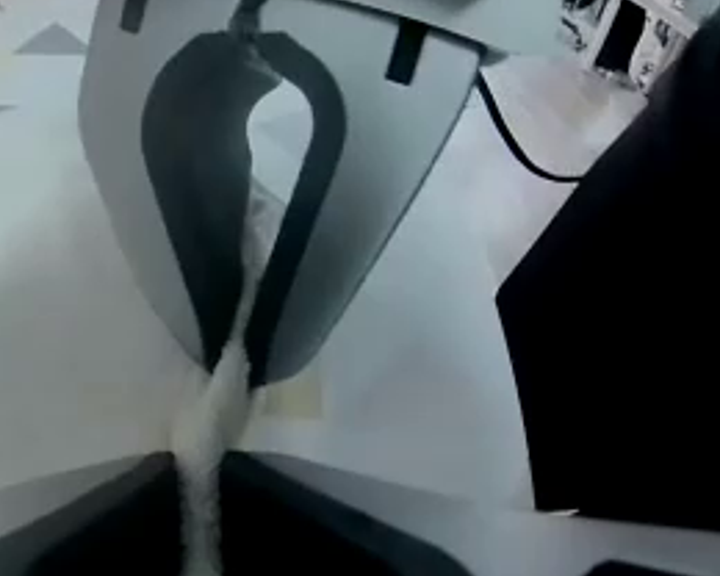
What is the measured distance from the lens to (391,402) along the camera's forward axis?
5.88 inches

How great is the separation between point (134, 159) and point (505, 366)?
0.511ft

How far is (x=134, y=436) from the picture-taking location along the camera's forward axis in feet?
0.37

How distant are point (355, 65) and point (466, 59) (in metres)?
0.03

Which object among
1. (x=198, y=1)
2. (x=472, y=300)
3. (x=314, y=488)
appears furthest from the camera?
(x=472, y=300)

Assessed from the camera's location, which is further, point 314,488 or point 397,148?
point 397,148

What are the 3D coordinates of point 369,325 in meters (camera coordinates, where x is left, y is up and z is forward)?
(-0.004, -0.014, 0.166)

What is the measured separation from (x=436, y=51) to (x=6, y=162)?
212mm

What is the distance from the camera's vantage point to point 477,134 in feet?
6.80

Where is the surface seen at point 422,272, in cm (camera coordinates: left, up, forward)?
(-2.7, 0.7, 19.1)

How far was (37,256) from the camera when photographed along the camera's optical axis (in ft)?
0.45

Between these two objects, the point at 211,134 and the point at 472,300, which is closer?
the point at 211,134

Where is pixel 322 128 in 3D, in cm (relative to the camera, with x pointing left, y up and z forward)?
(0.8, 4.3, 10.8)

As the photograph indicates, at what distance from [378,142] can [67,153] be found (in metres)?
0.17

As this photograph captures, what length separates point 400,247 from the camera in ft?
0.65

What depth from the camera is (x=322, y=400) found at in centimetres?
14.2

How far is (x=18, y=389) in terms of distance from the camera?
10.5 cm

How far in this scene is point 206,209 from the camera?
0.390 feet

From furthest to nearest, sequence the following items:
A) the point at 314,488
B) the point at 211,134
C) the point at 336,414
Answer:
the point at 336,414, the point at 211,134, the point at 314,488

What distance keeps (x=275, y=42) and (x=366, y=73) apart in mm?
25

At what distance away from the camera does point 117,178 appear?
101mm

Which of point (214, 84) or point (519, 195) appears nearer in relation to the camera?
point (214, 84)

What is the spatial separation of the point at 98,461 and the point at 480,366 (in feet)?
0.46
